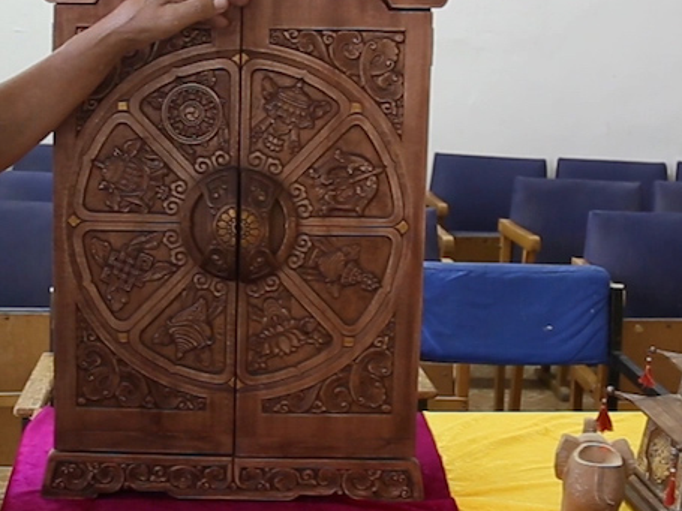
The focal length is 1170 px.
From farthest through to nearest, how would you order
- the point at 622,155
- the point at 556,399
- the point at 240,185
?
the point at 622,155 → the point at 556,399 → the point at 240,185

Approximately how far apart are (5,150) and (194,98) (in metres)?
0.25

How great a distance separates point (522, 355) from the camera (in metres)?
2.91

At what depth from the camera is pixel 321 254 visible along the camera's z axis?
1565 mm

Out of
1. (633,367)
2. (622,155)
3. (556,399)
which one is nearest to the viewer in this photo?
(633,367)

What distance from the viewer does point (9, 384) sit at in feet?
9.82

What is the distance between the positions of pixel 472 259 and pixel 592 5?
67.7 inches

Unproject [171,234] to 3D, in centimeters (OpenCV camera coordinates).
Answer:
(-23, -3, 154)

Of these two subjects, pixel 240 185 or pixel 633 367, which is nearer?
pixel 240 185

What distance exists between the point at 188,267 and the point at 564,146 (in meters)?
4.74

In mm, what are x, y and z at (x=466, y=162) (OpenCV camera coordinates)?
(587, -445, 5625)

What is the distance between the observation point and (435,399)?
3.48m

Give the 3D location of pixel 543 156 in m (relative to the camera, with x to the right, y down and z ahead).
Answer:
(1.02, -0.51, 6.08)

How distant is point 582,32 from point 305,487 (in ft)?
15.7

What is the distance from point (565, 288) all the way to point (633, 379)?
10.5 inches

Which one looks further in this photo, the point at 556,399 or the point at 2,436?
the point at 556,399

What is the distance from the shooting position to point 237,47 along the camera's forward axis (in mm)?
1508

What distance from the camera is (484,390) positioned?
4.78 metres

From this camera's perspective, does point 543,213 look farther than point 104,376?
Yes

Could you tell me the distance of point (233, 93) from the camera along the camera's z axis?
1.52 metres

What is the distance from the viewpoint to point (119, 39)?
57.0 inches

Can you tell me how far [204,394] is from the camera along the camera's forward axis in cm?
158

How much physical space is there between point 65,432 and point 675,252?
8.41ft
